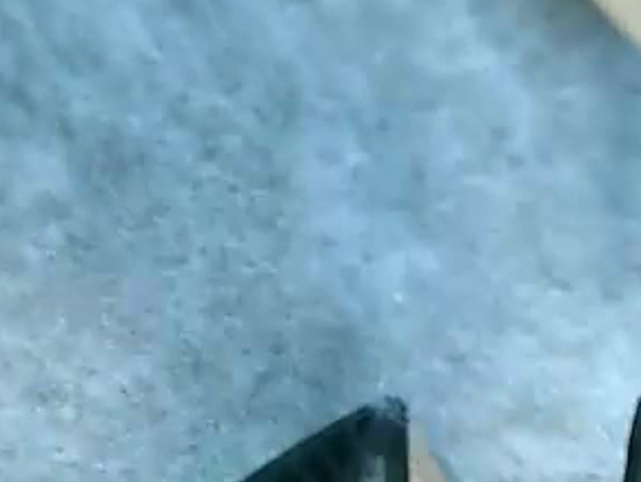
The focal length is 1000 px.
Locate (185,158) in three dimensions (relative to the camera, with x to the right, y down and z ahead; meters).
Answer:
(-0.017, -0.011, 0.134)

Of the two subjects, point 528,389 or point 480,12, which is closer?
point 480,12

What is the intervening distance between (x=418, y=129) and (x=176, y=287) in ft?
0.144

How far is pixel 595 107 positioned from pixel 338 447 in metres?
0.050

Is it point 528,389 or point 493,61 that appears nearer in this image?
point 493,61

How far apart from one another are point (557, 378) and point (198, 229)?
54 millimetres

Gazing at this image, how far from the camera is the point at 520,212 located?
12.7 cm

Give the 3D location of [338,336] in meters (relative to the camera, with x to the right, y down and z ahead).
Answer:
(0.003, 0.014, 0.144)

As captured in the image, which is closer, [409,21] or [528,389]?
[409,21]

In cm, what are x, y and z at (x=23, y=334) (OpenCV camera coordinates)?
(-4.3, 1.4, 15.7)

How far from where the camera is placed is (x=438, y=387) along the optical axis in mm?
146

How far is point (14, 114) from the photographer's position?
0.136 metres

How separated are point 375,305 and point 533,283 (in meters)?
0.022

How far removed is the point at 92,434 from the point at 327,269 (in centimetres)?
5.2

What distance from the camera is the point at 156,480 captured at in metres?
0.168

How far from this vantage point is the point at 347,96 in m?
0.123

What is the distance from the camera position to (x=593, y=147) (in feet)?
0.393

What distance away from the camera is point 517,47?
115mm

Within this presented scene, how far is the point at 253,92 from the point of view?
0.126m

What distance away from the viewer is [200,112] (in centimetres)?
12.9
